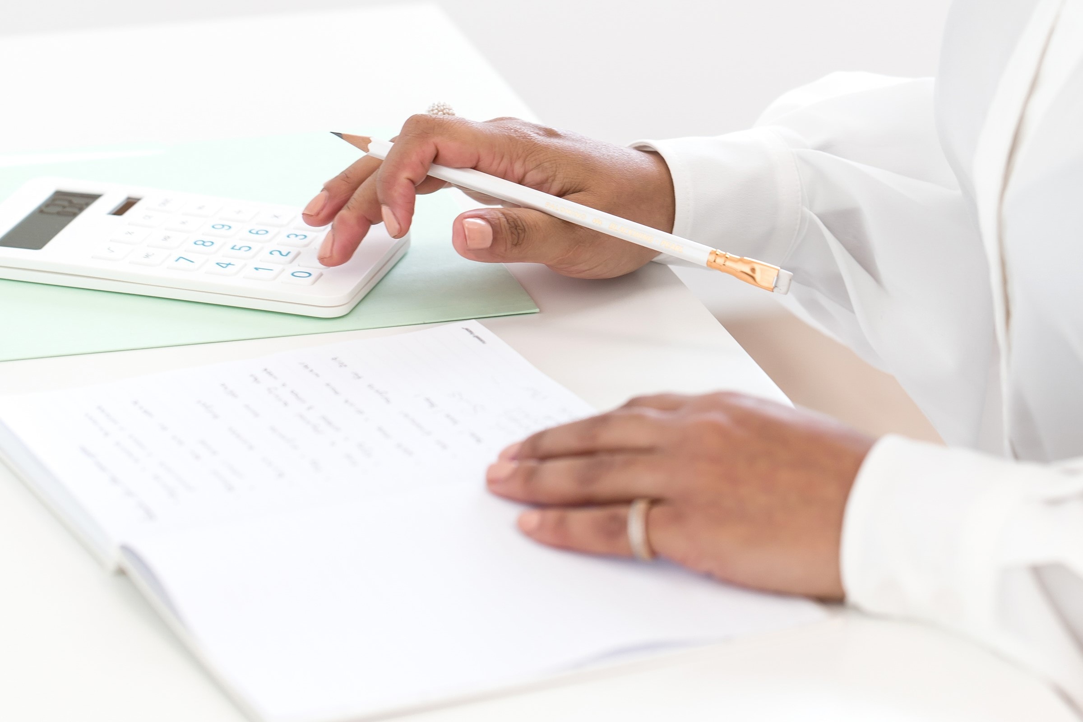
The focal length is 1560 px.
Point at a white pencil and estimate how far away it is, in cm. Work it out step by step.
Position in the image: (594, 221)
Opposite edges: (335, 133), (786, 283)
Size in pixels = sqrt((786 - 335)^2 + (283 - 133)^2) = 475 px
Real size: about 17.5 cm
Distance = focal length * real size / size in pixels = 1560 * 17.5 / 475 = 57.5 cm
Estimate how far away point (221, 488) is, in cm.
47.7
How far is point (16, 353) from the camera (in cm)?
55.9
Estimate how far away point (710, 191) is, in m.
0.636
